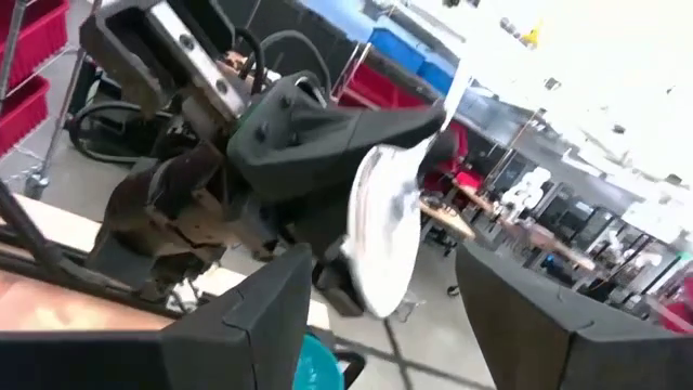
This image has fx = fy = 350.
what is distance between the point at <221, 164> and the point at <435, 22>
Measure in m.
4.513 metres.
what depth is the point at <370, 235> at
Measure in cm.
11.3 centimetres.
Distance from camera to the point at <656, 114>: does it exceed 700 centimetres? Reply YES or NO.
NO.
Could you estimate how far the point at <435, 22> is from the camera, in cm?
404.3 centimetres.
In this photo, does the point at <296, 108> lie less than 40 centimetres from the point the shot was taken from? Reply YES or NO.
YES.
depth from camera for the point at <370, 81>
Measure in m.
3.833 metres.
